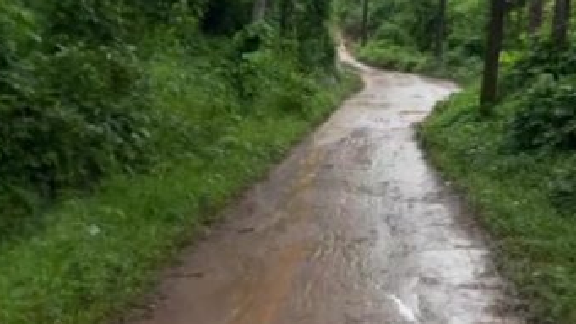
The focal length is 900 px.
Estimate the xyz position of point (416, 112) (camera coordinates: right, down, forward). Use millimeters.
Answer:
(3309, -1283, 23182)

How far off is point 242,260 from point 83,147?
2.42 m

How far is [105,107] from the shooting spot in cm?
1042

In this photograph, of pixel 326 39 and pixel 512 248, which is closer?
pixel 512 248

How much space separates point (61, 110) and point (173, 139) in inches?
110

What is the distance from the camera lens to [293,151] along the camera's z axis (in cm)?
1492

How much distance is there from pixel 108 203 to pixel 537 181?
5.10 m

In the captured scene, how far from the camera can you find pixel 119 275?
6.83 metres

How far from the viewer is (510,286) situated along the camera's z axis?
7034mm

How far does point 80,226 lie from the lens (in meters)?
7.71

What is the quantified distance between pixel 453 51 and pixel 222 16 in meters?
19.7

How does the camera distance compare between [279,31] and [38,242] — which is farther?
[279,31]

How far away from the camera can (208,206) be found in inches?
377

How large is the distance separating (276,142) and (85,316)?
8.84 meters

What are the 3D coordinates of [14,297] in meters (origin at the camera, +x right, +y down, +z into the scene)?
(-1.73, 0.86, 5.83)

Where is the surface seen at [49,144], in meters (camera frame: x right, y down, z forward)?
(-2.27, -0.17, 8.79)

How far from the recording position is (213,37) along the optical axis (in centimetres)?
2248

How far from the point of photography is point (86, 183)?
30.1 feet

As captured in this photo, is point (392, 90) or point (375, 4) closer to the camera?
point (392, 90)

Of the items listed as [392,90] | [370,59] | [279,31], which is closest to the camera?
[279,31]

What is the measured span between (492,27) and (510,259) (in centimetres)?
1094

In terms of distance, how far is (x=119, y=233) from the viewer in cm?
776

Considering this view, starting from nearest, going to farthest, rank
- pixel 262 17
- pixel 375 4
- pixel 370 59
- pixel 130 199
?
pixel 130 199 → pixel 262 17 → pixel 370 59 → pixel 375 4
